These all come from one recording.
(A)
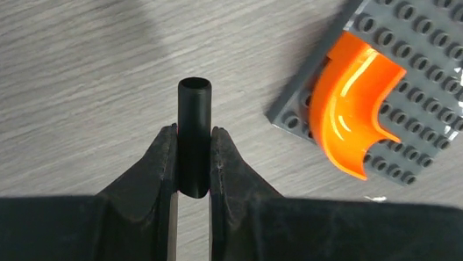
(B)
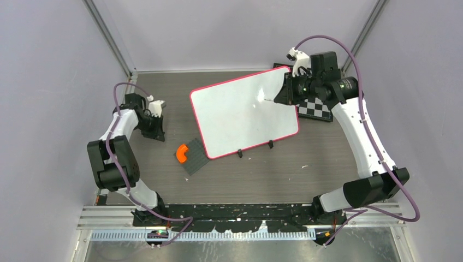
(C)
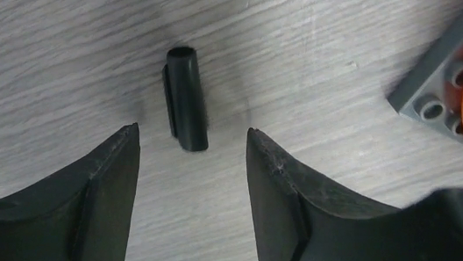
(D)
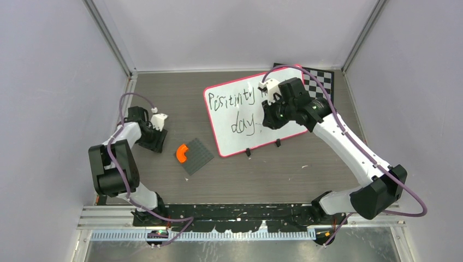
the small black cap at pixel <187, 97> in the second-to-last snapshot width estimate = 1.5 cm
